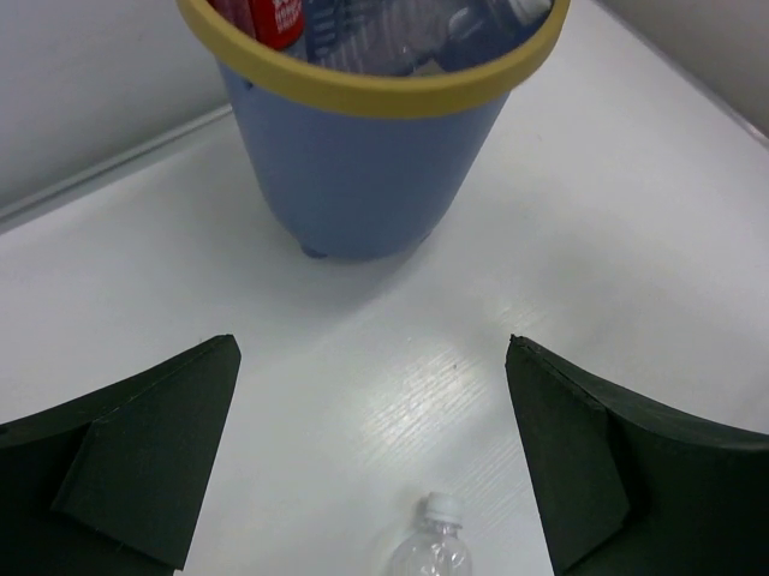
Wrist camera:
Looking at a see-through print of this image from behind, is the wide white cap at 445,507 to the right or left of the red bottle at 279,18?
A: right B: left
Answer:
B
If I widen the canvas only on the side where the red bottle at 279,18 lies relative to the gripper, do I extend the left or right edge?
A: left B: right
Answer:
A
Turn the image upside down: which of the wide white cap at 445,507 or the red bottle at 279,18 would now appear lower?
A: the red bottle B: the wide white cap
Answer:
A
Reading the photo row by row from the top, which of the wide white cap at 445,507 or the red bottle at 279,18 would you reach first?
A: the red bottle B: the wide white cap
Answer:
A
